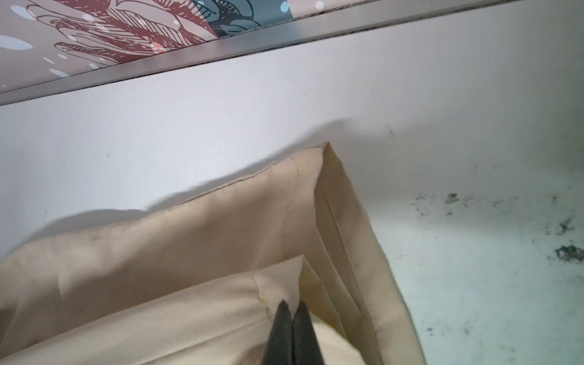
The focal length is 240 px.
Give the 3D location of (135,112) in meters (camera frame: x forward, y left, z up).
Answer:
(0.260, 0.168, 0.071)

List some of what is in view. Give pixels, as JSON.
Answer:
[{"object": "beige shorts", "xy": [172, 247]}]

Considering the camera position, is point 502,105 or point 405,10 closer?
point 502,105

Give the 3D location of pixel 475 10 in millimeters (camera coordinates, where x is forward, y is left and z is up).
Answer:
(157, -121, 106)

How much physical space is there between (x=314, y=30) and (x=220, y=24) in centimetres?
10.2

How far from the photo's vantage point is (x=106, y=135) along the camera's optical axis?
0.27 metres

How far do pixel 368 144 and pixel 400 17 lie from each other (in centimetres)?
10.2

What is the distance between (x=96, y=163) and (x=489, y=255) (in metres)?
0.36

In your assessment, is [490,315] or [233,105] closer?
[490,315]

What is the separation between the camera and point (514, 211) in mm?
136

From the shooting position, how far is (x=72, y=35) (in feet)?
0.92

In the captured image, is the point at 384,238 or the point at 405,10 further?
the point at 405,10

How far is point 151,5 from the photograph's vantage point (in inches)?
9.20

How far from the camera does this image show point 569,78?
0.14 m

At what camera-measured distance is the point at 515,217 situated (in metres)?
0.14

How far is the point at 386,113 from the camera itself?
6.62 inches

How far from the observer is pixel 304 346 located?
0.236 ft

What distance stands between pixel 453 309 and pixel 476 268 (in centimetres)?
2.5
